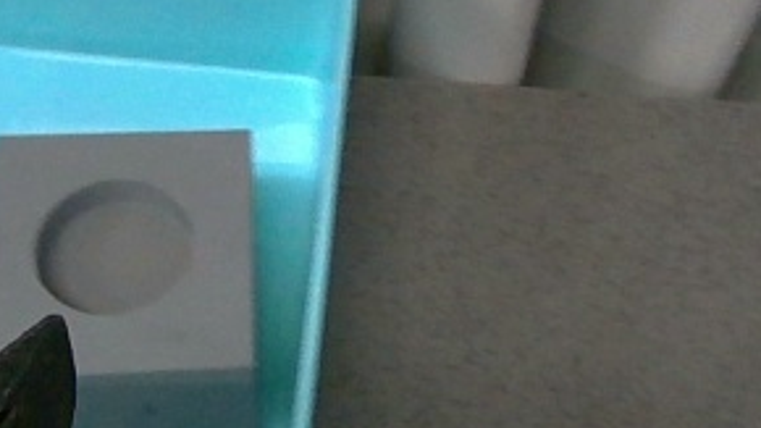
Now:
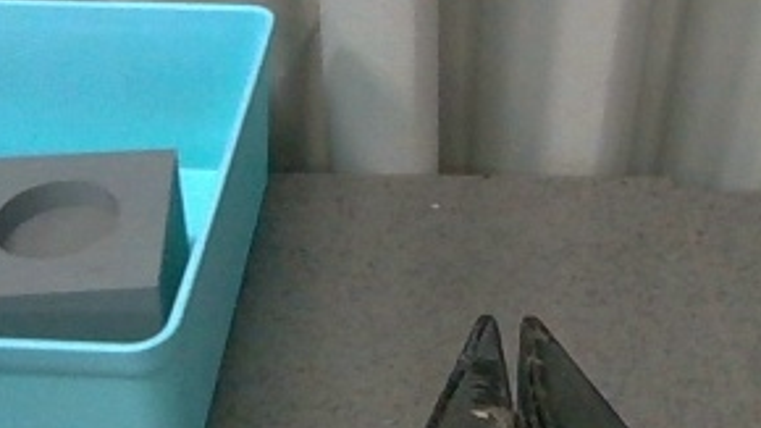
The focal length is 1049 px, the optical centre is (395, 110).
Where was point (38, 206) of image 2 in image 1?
[84, 205]
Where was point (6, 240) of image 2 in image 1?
[51, 263]
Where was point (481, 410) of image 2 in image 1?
on the gripper
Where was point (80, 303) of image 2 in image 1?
[158, 378]
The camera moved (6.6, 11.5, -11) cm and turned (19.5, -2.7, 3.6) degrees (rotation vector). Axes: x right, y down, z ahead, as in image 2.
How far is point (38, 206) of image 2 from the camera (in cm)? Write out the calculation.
Same point in image 1: (84, 205)
Lens distortion: small
With the camera's turn undone = (84, 205) rotated by (-19.5, 2.7, -3.6) degrees = (129, 608)
Parallax in y = 608 - 206 = 402 px
Pixels from centre = 608 - 110 = 498 px
Depth = (focal length · move down - pixels from centre · move ahead) / parallax = (1049 · 11.5 - 498 · (-11)) / 402 = (12063.5 - (-5478)) / 402 = 17541.5 / 402 = 43.6 cm
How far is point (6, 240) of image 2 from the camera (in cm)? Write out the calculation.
Same point in image 1: (51, 263)
Lens distortion: small
With the camera's turn undone = (51, 263) rotated by (-19.5, 2.7, -3.6) degrees = (91, 681)
Parallax in y = 681 - 240 = 441 px
Pixels from centre = 681 - 110 = 571 px
Depth = (focal length · move down - pixels from centre · move ahead) / parallax = (1049 · 11.5 - 571 · (-11)) / 441 = (12063.5 - (-6281)) / 441 = 18344.5 / 441 = 41.6 cm
